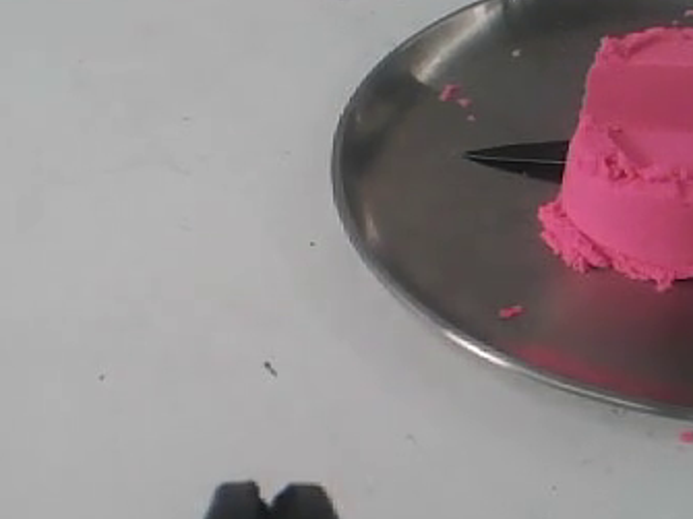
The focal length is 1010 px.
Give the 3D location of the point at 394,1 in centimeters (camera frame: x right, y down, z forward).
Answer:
(2.3, -12.7, 50.9)

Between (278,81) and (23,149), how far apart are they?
0.384ft

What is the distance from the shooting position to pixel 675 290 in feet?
1.083

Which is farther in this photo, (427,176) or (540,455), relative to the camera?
(427,176)

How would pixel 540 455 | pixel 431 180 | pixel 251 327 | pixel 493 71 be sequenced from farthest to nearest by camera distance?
pixel 493 71 → pixel 431 180 → pixel 251 327 → pixel 540 455

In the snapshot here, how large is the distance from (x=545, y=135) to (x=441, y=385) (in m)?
0.135

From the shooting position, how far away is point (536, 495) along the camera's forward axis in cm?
27.3

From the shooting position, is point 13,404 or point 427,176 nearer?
point 13,404

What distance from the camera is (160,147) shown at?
1.403 feet

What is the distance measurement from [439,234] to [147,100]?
171 mm

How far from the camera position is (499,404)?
0.983 feet

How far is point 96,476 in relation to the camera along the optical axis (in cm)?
28.9

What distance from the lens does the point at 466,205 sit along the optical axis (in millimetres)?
372

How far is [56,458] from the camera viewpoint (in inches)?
11.64

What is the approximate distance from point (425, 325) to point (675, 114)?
11.1 cm

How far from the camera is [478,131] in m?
0.407

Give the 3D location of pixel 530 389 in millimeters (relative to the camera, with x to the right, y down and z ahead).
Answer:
(53, 38, 303)

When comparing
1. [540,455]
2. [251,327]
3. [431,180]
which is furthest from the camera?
[431,180]

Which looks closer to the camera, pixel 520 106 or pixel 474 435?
pixel 474 435

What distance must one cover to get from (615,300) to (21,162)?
251 mm

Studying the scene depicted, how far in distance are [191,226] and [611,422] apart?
170 mm

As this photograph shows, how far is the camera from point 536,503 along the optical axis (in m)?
0.271

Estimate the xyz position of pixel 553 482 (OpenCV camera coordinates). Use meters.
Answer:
(0.055, 0.060, 0.276)
